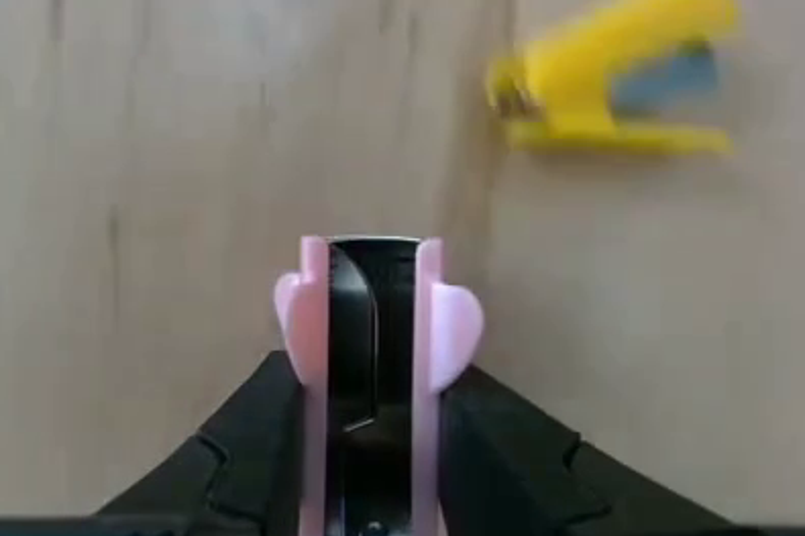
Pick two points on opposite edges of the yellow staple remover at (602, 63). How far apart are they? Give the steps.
Real size ≈ 3.6 cm
Edges: (494, 63), (712, 63)
Size in the image = 712 - 494 = 218 px
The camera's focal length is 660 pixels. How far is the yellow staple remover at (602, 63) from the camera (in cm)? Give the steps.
Depth = focal length · real size / size in the image = 660 · 3.6 / 218 = 10.9 cm
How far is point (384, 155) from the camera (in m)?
0.12
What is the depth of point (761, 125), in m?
0.13
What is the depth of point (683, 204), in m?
0.13
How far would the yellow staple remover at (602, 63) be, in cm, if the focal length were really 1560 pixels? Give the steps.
Depth = focal length · real size / size in the image = 1560 · 3.6 / 218 = 25.8 cm
